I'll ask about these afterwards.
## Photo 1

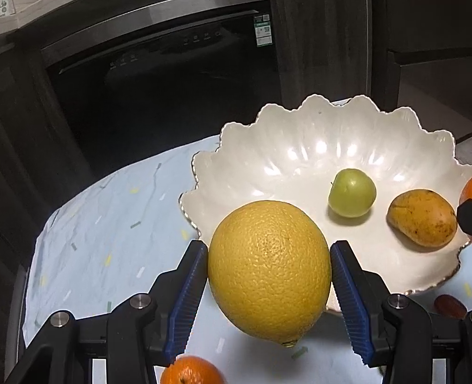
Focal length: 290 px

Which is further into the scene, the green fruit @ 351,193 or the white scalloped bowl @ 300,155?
The white scalloped bowl

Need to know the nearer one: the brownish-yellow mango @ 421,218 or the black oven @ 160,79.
The brownish-yellow mango

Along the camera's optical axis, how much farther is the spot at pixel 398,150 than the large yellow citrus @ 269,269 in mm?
About 204 mm

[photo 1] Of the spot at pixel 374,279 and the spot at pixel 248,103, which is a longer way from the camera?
The spot at pixel 248,103

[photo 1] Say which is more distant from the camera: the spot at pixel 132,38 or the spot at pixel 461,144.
The spot at pixel 461,144

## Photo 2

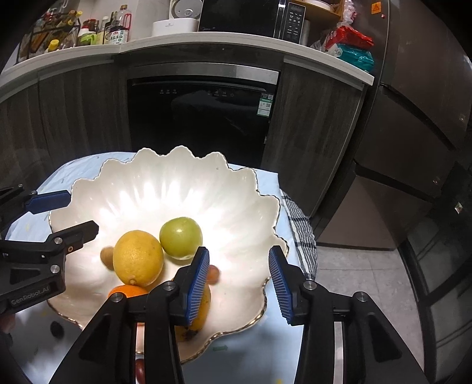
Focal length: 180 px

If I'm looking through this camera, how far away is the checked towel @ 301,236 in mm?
About 260 mm

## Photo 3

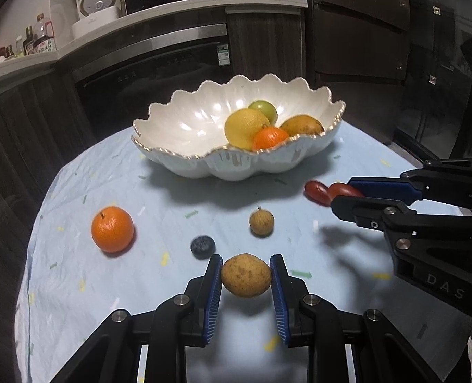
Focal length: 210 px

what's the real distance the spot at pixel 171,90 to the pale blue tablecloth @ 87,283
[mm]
About 728 mm

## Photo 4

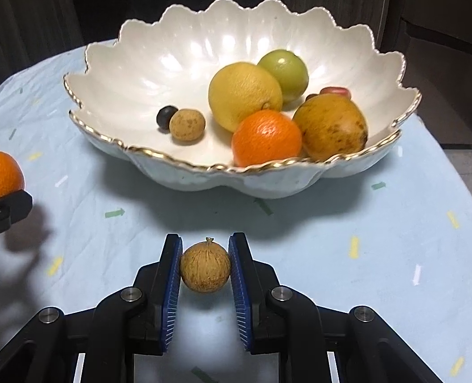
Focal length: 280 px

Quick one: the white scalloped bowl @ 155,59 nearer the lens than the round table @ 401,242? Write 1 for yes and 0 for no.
0

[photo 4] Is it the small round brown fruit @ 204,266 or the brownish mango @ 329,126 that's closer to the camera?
The small round brown fruit

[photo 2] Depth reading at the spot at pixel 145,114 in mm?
About 609 mm

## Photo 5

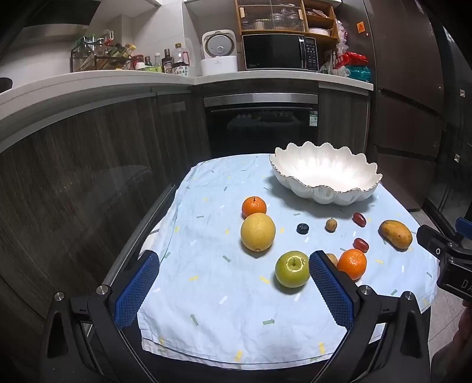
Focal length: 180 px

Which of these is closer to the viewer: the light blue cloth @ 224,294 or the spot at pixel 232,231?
The light blue cloth @ 224,294

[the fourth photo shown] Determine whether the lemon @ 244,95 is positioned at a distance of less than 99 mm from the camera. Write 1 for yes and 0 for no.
0

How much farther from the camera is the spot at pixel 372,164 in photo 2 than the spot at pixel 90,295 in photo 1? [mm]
290 mm

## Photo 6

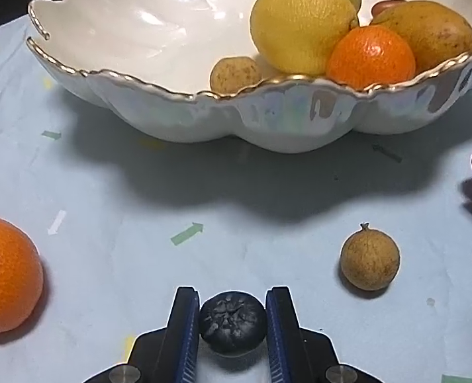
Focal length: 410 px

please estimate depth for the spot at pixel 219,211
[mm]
About 175 mm

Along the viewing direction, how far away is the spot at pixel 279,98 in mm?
About 122 mm

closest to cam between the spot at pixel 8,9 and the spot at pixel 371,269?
The spot at pixel 371,269

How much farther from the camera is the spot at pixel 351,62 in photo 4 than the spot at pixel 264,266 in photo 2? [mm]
80 mm

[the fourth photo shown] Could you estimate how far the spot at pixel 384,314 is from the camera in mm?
About 132 mm

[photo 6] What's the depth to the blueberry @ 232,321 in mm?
About 121 mm

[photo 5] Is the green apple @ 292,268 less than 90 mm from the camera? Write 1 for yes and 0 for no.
0

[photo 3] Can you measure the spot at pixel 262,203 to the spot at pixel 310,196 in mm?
About 50 mm

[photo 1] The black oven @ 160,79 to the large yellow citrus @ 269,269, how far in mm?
About 681 mm

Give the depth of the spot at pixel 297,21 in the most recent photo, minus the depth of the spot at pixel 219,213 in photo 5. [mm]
-177 mm

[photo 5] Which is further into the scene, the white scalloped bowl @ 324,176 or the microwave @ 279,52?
The microwave

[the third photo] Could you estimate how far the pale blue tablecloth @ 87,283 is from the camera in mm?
About 155 mm

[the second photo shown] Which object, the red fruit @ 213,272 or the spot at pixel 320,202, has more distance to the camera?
The spot at pixel 320,202

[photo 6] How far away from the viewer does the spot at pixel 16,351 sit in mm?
About 135 mm

